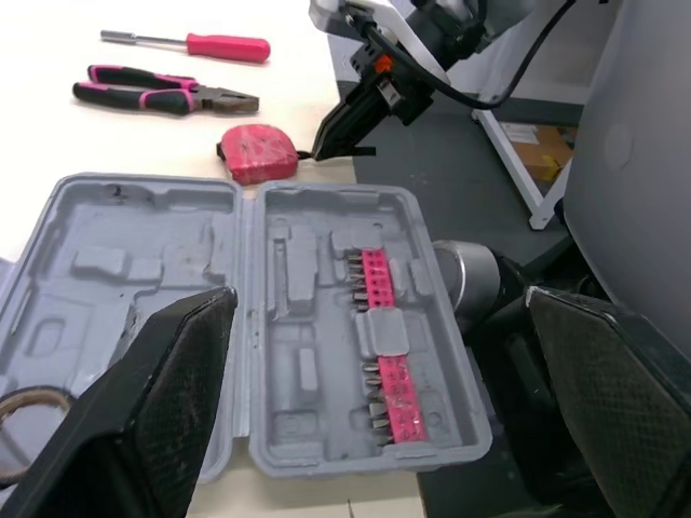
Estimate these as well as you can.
**Question:** If I'm looking through this camera, how far away is the spot at (338, 190), in inches?
**Answer:** 12.2 inches

**Question:** Distance of the spot at (26, 440) from the lens, in inches?
**Answer:** 7.4 inches

**Question:** In this image, which is closer: the spot at (278, 240) or the spot at (468, 319)?
**Answer:** the spot at (278, 240)

**Question:** depth of the spot at (510, 278)
Use inches.
**Answer:** 14.8 inches

**Question:** The spot at (405, 51) is it farther from camera than the spot at (70, 341)? Reply YES or NO.
**Answer:** YES

**Question:** What's the 3D distance the spot at (468, 319) to the spot at (26, 440), in inches?
**Answer:** 12.3 inches

**Question:** Determine the distance from the spot at (405, 51) to the spot at (510, 278). Use inches.
**Answer:** 8.3 inches

